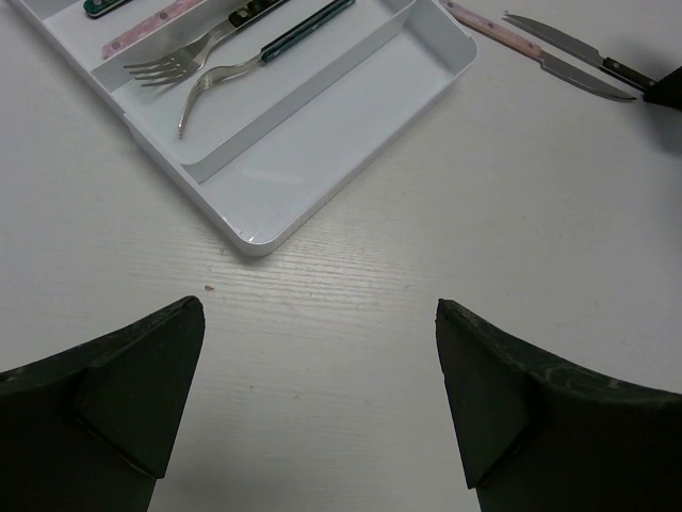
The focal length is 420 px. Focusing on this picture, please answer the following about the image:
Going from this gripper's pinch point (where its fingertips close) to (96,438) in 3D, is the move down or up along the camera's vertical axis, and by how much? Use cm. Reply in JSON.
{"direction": "down", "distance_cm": 2.0}

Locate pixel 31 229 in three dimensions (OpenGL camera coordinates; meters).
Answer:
(-0.217, 0.022, -0.298)

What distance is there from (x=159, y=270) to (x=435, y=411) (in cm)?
24.0

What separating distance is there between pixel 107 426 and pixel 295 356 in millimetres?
234

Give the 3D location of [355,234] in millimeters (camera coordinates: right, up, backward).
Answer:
(19, 21, -348)

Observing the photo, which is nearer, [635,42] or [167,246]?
[167,246]

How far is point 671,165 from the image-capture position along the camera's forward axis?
1.430 feet

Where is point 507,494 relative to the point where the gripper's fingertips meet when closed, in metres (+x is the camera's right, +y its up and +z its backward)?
(0.042, -0.032, 0.063)

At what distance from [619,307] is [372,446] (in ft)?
0.874

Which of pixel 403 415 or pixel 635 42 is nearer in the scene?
pixel 403 415

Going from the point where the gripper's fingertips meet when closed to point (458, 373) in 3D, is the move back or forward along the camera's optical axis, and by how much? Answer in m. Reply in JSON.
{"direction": "back", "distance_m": 0.030}

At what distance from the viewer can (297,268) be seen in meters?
0.332

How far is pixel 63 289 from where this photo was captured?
0.294 meters

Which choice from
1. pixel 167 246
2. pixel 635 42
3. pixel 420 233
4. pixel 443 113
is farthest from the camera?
pixel 635 42

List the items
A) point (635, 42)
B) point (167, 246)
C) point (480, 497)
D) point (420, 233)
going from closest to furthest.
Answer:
1. point (480, 497)
2. point (167, 246)
3. point (420, 233)
4. point (635, 42)

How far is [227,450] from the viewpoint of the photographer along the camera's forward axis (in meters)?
0.296

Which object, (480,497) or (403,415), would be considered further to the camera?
(403,415)

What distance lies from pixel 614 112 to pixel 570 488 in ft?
1.602

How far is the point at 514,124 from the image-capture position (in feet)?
1.326

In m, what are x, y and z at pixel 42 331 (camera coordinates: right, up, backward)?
(-0.201, -0.049, -0.287)

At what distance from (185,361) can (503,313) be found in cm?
30.0

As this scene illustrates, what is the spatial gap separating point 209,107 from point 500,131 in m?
0.268

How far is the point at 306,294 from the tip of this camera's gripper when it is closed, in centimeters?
18.1

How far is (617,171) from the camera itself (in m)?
0.419

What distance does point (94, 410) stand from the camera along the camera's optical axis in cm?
8.4

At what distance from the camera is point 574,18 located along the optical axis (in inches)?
17.68

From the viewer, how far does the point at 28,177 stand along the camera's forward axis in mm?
304
